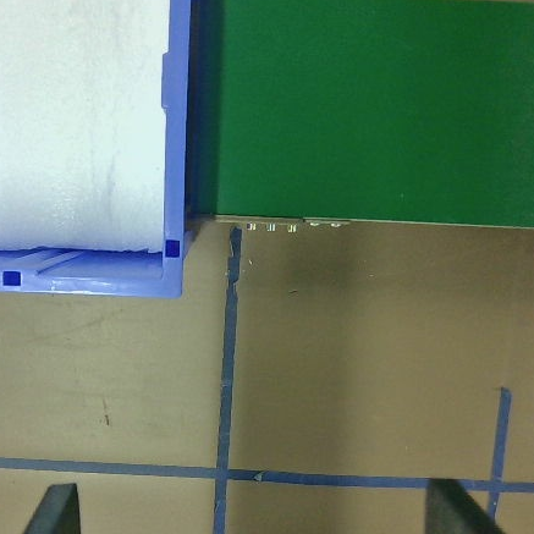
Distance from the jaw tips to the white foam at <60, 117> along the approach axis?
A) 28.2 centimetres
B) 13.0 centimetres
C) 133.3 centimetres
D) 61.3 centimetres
A
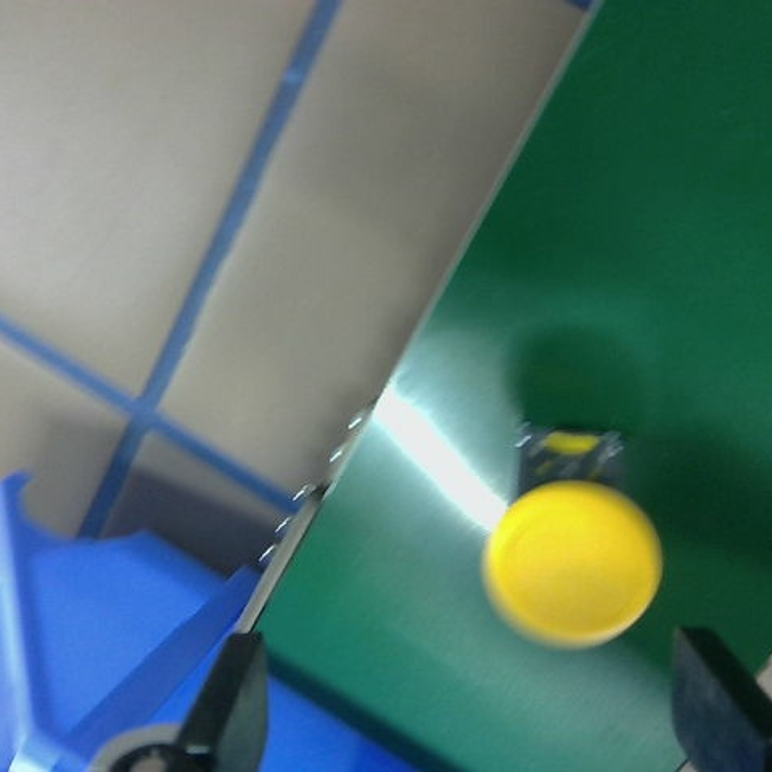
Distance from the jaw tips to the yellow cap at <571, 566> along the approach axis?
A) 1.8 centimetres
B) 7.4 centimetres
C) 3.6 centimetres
C
